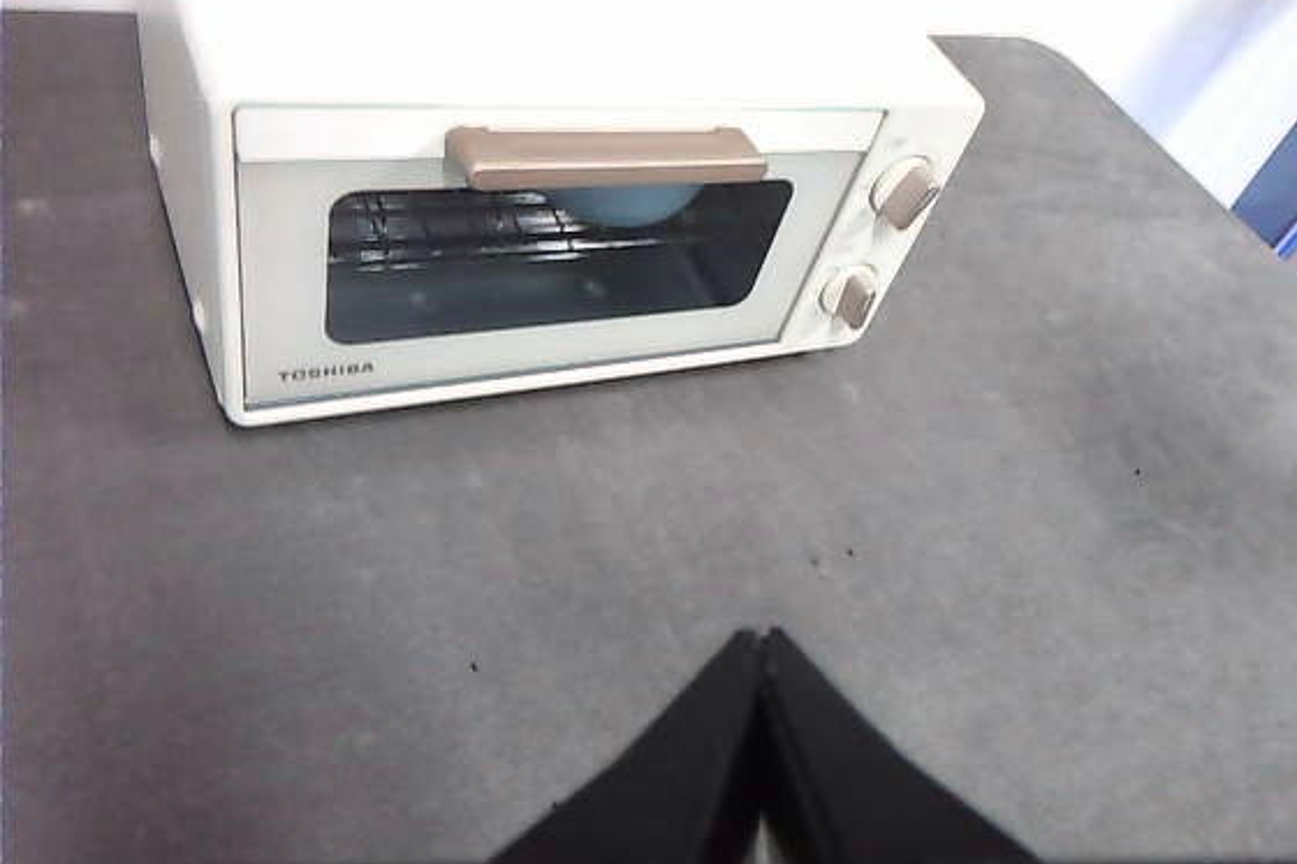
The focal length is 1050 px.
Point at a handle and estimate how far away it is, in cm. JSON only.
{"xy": [501, 160], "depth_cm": 39.2}
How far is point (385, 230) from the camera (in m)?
0.424
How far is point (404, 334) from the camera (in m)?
0.476
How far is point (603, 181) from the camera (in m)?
0.421
